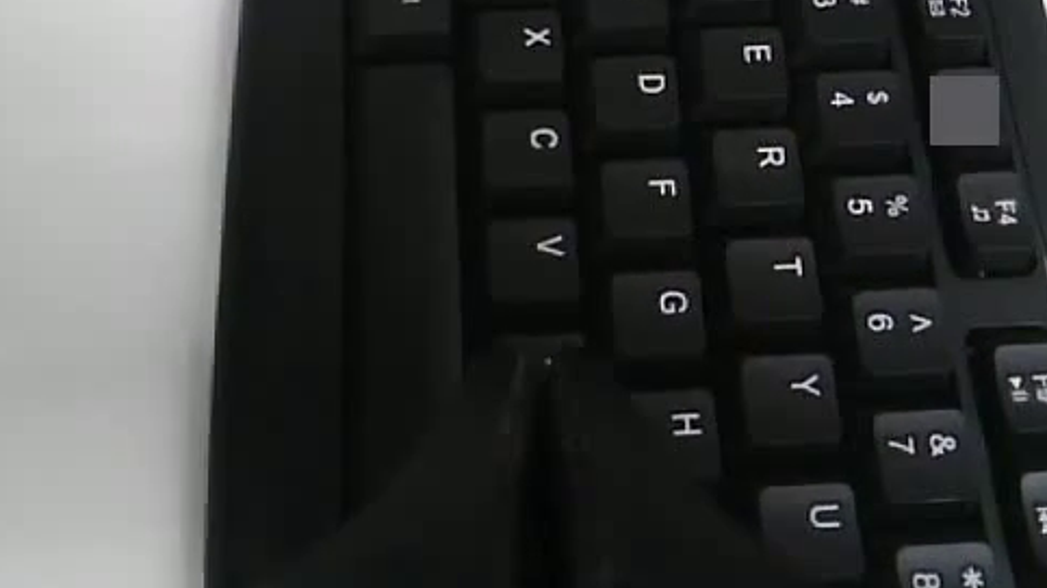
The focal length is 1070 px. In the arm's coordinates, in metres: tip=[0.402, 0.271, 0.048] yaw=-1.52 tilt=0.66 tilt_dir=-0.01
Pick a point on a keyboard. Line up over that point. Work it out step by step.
Keyboard: at (644, 46)
Going straight down, the gripper lands at: (514, 491)
Error right in the image ≈ 0.022 m
Error up in the image ≈ 0.075 m
Image right, in the arm's axes = (cos(yaw), sin(yaw)) = (cos(-1.52), sin(-1.52)) = (0.051, -0.999)
Image up, in the arm's axes = (-sin(yaw), cos(yaw)) = (0.999, 0.051)
Move = error right · image right + error up · image up = 0.022 · (0.051, -0.999) + 0.075 · (0.999, 0.051) = (0.076, -0.018) m
Target = tip + move = (0.402, 0.271) + (0.076, -0.018) = (0.478, 0.253) m
Length of the move = √(0.076² + (-0.018)²) = 0.078 m
Lined up to begin with (within 0.02 m)? 0.078 ≥ 0.02, so no
